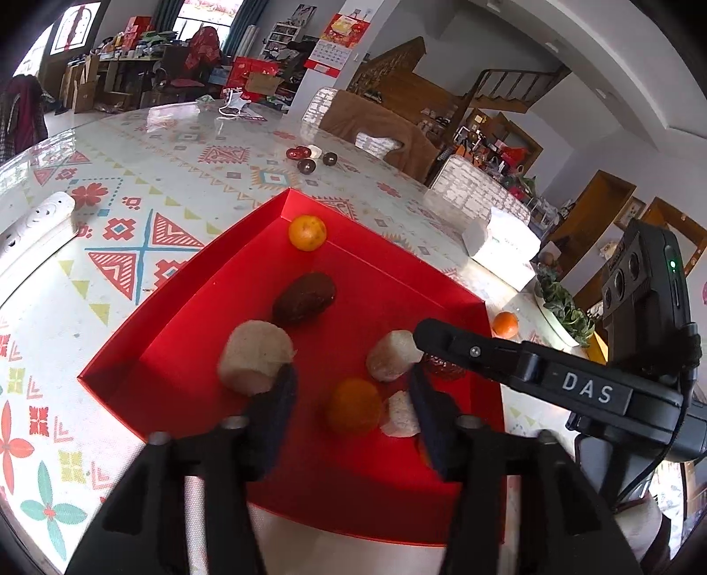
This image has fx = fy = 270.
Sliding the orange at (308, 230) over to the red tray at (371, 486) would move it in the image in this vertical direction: down.
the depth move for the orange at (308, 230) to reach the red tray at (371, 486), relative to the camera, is closer
